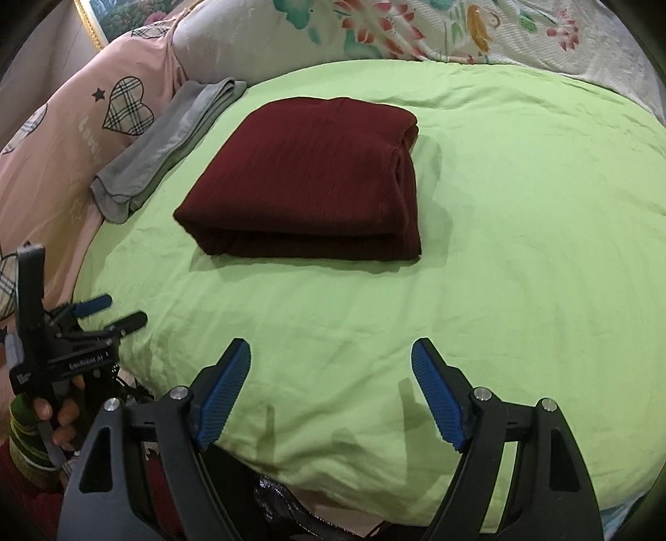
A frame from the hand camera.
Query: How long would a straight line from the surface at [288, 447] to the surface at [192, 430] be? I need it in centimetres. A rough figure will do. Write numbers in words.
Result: Twelve centimetres.
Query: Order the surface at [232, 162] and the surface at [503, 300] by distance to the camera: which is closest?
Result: The surface at [503, 300].
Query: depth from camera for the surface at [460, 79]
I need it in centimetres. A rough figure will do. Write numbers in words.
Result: Thirty-three centimetres.
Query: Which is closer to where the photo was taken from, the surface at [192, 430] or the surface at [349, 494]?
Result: The surface at [192, 430].
